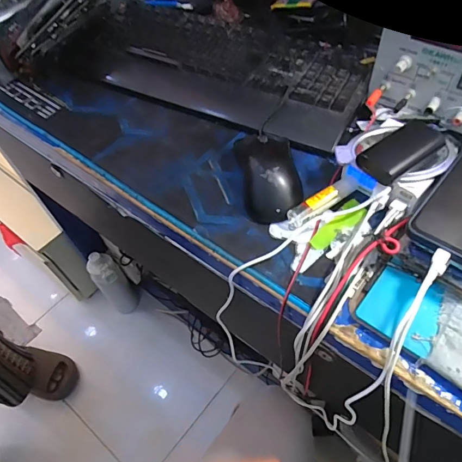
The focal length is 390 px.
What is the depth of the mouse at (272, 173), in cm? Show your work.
Opposite edges: (260, 134), (280, 221)
True size ~ 10.3 cm
Apparent size = sqrt((280 - 260)**2 + (221 - 134)**2) = 89 px
Distance = focal length * true size / apparent size = 390 * 10.3 / 89 = 45.1 cm
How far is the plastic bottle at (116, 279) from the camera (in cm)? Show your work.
Opposite edges: (91, 253), (133, 311)
True size ~ 21.3 cm
Apparent size = sqrt((133 - 91)**2 + (311 - 253)**2) = 72 px
Distance = focal length * true size / apparent size = 390 * 21.3 / 72 = 115.4 cm
